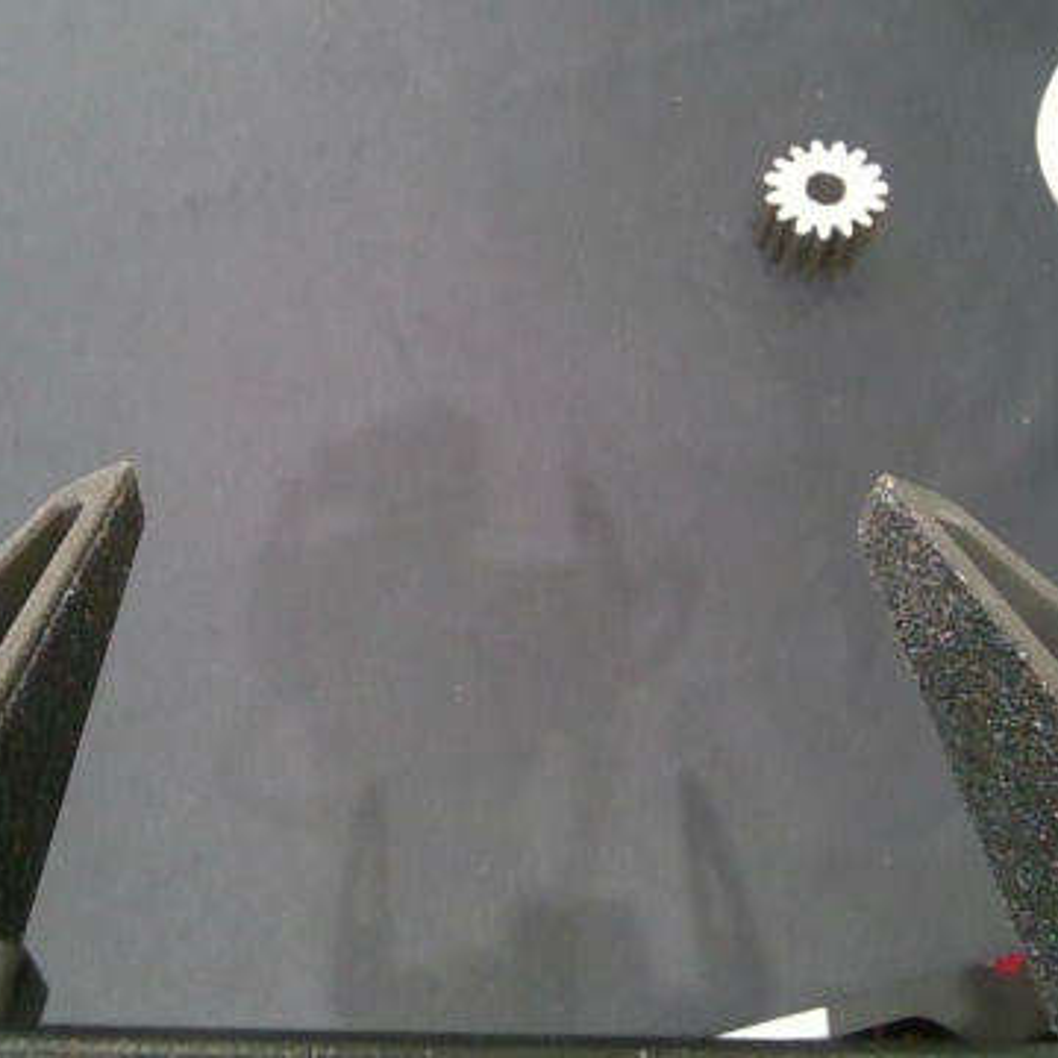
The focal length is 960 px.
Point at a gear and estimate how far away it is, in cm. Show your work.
Position in the image: (824, 201)
Endpoints: (808, 267), (836, 141)
Size in the image = sqrt((836 - 808)^2 + (267 - 141)^2) = 129 px
Physical size ≈ 4.6 cm
Distance = focal length * physical size / size in the image = 960 * 4.6 / 129 = 34.2 cm
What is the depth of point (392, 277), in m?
0.380
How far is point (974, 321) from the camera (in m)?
0.347
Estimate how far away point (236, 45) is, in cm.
42.5
